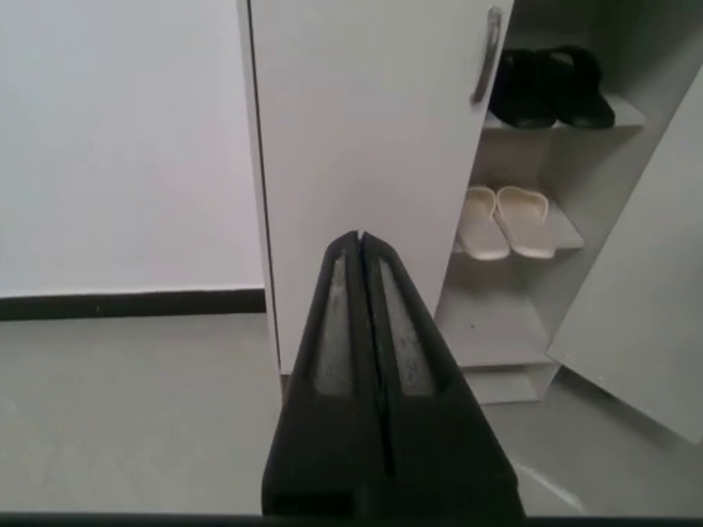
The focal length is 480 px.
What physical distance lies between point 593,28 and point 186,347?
0.924m

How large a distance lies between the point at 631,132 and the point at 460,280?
41.5cm

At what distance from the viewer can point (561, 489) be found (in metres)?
0.864

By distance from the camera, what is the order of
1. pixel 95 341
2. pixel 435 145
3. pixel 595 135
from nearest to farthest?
pixel 435 145, pixel 595 135, pixel 95 341

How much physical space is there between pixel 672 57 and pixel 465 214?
322mm

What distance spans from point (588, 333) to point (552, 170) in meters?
0.288

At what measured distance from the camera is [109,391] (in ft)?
3.019

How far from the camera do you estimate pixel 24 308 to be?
0.987 m

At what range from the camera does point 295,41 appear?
0.443 metres

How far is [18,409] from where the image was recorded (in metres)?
0.884

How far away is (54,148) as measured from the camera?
77.6cm

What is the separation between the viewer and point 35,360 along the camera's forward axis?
3.126 ft

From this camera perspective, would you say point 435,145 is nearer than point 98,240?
Yes

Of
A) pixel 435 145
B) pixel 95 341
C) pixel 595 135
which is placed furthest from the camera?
pixel 95 341

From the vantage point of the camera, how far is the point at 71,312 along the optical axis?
3.312ft

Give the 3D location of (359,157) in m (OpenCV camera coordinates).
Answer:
(0.008, -0.118, 0.538)

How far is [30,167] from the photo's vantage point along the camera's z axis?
2.601ft

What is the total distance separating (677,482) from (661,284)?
455 millimetres

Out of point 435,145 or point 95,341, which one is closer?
point 435,145

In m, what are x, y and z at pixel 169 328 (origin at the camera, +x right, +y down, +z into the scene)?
(-0.397, 0.141, 1.022)

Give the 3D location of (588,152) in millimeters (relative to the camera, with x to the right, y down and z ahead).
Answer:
(364, -171, 767)

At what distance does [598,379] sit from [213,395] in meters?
0.694

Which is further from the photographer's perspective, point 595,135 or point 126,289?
point 126,289
